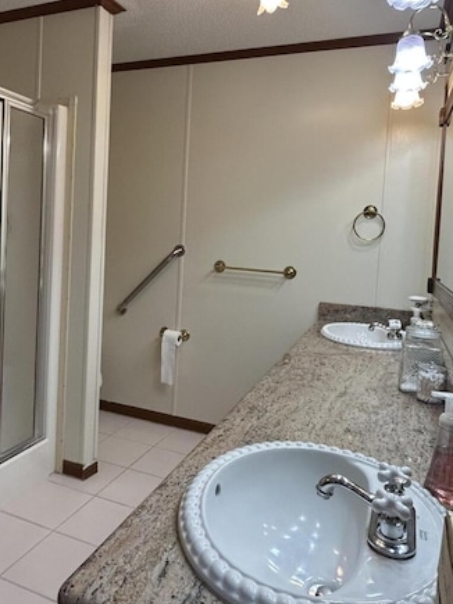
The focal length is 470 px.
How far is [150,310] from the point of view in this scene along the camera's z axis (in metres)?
3.03

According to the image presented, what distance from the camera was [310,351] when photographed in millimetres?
1920

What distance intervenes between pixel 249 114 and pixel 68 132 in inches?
42.6

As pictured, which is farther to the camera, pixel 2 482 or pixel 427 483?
pixel 2 482

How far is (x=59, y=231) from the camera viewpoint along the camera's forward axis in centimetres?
218

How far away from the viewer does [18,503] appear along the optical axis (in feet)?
6.91

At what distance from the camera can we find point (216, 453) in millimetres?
984

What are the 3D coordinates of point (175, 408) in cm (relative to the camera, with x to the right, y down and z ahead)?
(-34, 66, 304)

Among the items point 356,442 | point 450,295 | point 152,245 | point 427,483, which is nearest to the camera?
point 427,483

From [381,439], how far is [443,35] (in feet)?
4.43

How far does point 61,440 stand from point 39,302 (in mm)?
720

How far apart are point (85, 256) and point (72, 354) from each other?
1.63ft

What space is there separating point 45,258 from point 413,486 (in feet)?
6.02

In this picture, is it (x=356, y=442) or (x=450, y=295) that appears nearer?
(x=356, y=442)

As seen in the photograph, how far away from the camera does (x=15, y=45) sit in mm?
2123

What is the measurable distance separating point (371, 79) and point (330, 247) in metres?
0.91

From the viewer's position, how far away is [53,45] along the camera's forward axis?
2066mm

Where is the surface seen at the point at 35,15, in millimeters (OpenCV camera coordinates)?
(-934, -1400, 2068)

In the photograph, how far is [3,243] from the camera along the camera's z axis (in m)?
1.95

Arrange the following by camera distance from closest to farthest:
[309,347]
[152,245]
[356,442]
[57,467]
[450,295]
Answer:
1. [356,442]
2. [450,295]
3. [309,347]
4. [57,467]
5. [152,245]

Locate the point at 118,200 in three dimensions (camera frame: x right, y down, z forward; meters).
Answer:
(-0.73, -0.69, 3.01)

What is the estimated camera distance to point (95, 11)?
197 centimetres

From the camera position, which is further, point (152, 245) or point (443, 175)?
point (152, 245)
